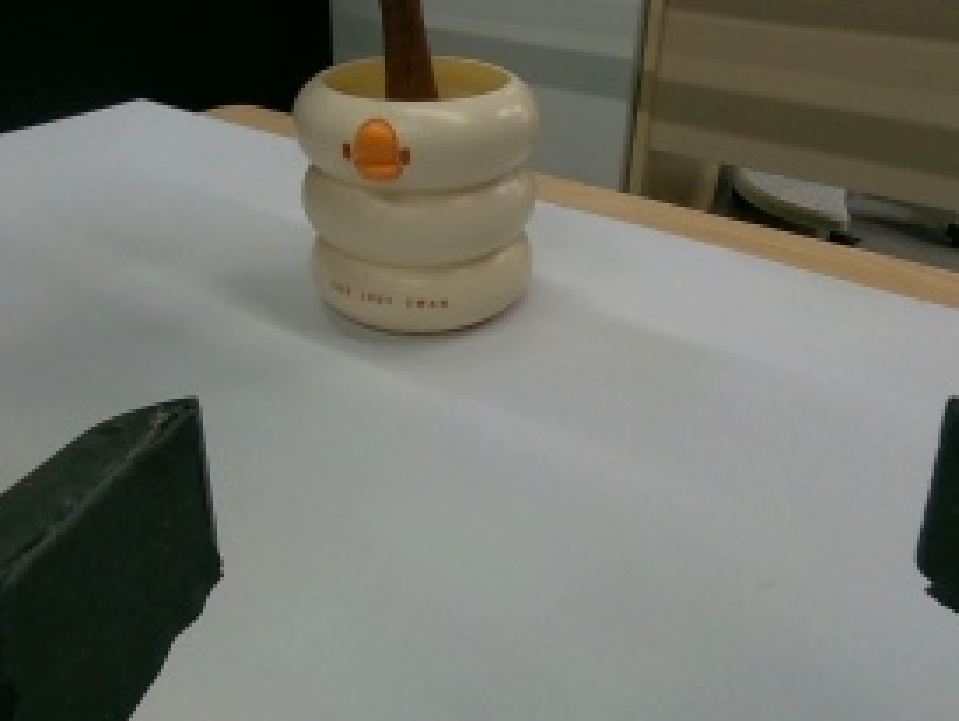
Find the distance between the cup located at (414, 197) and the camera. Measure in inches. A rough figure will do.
Roughly 12 in from the viewpoint.

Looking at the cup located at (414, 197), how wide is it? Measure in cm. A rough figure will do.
10 cm, roughly.

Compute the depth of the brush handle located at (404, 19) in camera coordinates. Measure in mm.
Looks like 302 mm.

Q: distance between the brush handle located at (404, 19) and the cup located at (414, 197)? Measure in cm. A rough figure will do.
~7 cm

